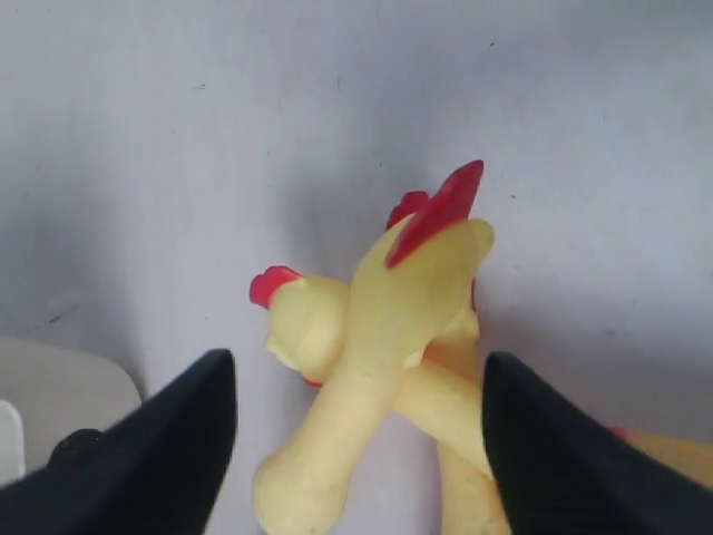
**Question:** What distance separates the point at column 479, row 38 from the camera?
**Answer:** approximately 319 millimeters

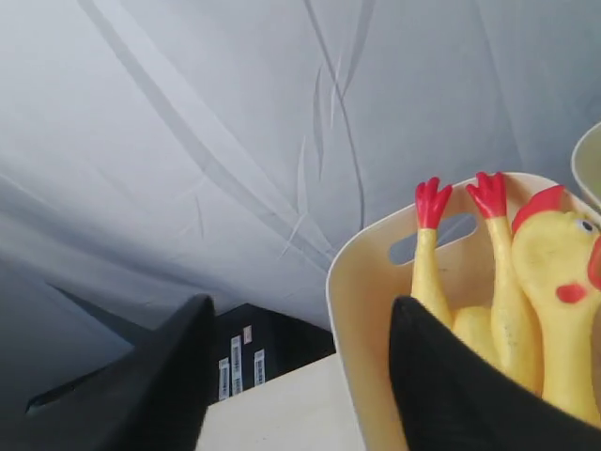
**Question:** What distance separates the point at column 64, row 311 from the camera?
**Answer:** approximately 927 millimeters

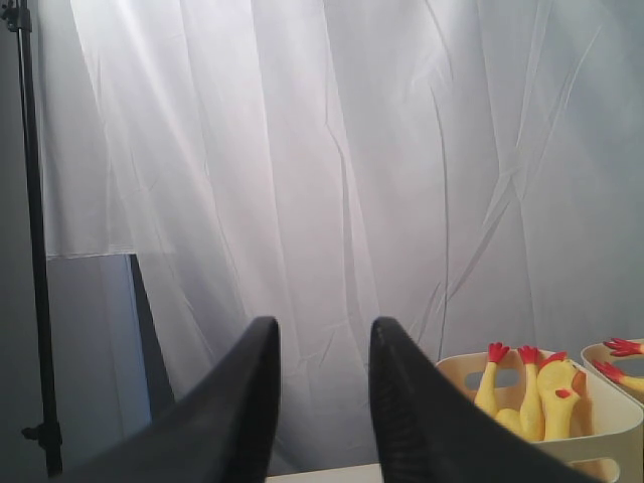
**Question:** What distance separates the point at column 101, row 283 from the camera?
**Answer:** approximately 1071 millimeters

